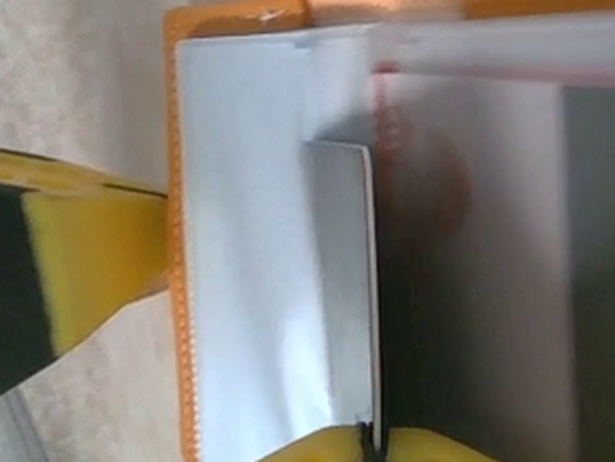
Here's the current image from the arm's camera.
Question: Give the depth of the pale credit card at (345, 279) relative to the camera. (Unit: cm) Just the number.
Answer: 12.3

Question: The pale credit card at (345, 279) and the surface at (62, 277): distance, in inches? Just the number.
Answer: 3.0

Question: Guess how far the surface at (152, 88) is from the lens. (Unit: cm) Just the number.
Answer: 21.6

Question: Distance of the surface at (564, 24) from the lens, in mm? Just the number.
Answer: 86

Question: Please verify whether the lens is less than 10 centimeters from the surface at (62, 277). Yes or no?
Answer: No.

